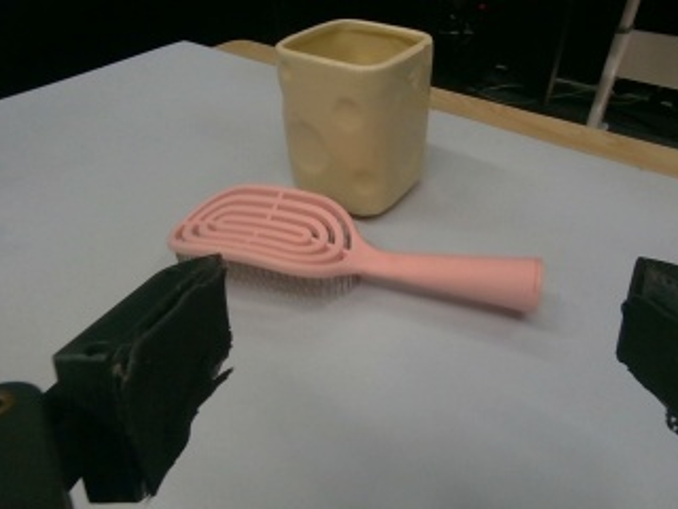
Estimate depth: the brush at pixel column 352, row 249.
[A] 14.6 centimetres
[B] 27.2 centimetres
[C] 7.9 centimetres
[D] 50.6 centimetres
[B]
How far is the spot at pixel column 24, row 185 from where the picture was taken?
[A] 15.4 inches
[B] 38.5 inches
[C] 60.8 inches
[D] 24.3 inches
[A]
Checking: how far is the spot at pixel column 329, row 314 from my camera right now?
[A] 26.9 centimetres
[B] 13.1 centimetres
[A]
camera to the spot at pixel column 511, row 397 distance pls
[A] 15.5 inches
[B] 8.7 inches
[B]
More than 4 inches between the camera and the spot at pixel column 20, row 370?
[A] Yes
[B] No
[A]
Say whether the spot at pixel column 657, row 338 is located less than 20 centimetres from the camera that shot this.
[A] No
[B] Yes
[B]
